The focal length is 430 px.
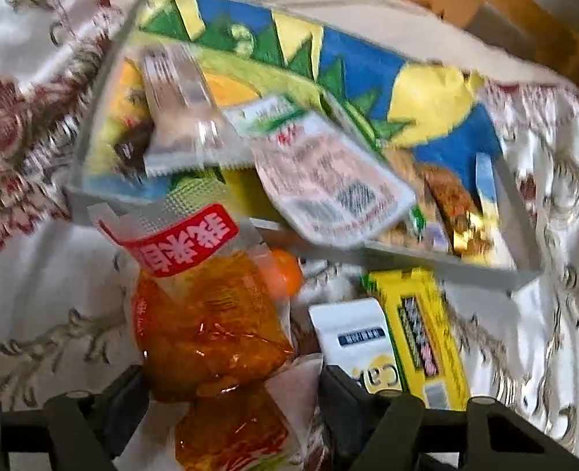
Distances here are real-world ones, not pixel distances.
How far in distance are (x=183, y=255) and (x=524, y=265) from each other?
12.30 inches

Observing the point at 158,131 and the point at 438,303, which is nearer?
the point at 158,131

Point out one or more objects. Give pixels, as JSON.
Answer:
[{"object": "small tangerine", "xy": [282, 271]}]

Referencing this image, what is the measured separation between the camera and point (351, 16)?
0.454m

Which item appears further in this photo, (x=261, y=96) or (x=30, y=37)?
(x=261, y=96)

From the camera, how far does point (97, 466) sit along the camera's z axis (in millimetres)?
61

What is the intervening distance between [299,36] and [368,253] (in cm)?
24.6

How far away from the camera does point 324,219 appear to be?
249 millimetres

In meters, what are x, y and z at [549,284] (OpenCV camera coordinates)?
(0.261, 0.042, 0.368)

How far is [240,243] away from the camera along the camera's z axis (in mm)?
135

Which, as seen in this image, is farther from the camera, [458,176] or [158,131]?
[458,176]

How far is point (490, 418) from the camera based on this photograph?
0.084 metres

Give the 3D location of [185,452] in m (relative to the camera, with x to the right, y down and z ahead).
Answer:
(-0.033, 0.070, 0.123)

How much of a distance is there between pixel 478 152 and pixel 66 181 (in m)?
0.370

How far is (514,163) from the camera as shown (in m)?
0.432

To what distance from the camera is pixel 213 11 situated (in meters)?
0.360

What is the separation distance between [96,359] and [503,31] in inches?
27.70

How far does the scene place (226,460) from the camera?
0.399ft
